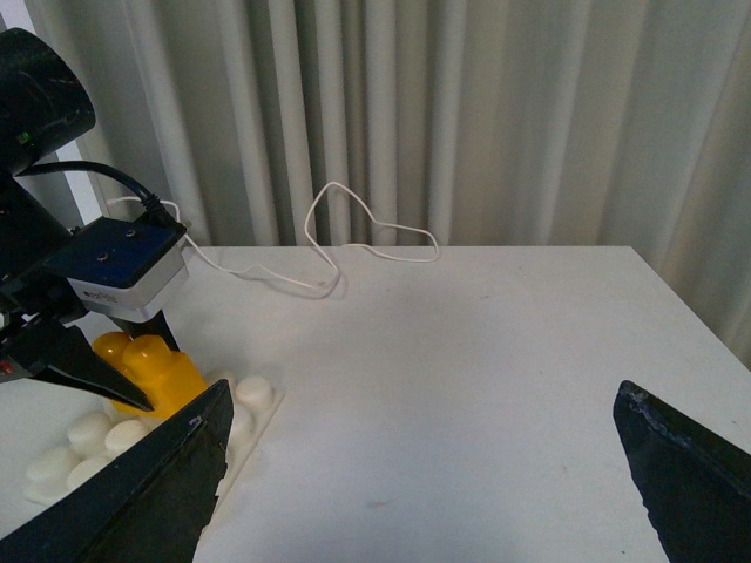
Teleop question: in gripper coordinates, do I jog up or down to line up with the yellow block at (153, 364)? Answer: Down.
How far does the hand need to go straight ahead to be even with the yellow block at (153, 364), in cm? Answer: About 14.4 cm.
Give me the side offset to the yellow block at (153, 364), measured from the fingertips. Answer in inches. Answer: 5.6 in to the left.
